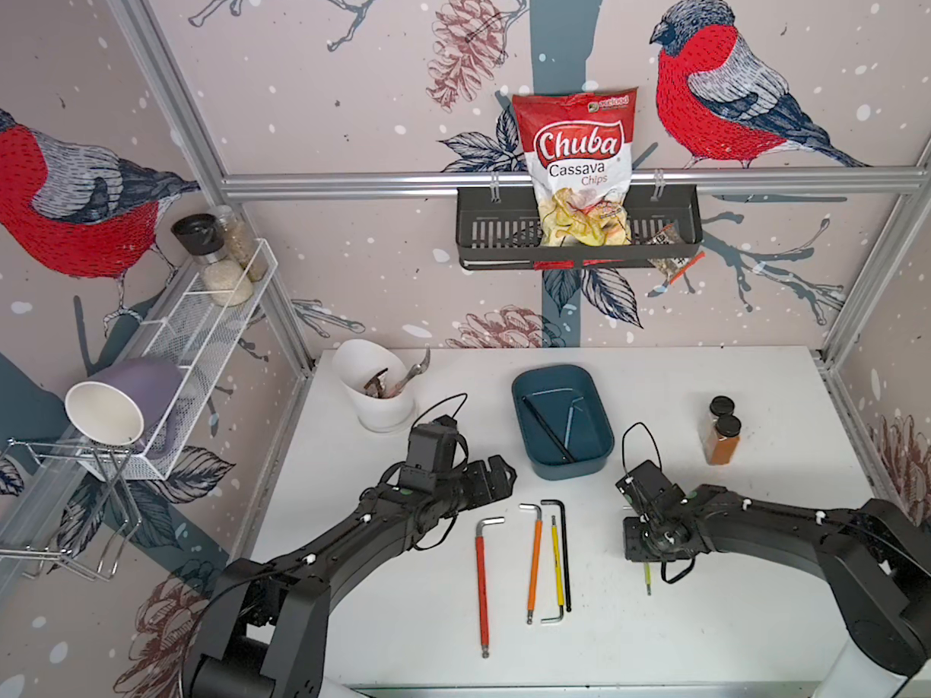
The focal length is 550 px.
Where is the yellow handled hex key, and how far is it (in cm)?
(554, 531), 96.3 cm
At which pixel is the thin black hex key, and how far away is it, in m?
(565, 453), 1.062 m
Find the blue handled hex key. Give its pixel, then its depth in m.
(567, 429), 1.099 m
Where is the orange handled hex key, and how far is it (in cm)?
(537, 555), 93.4 cm
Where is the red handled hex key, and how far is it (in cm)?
(479, 537), 95.7 cm
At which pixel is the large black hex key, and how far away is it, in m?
(567, 566), 0.922 m
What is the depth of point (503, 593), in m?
0.89
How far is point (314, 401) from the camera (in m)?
1.20
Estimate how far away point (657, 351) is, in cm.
126.0
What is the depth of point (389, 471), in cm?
72.0
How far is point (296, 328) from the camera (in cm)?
120.5
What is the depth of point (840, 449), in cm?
108.5
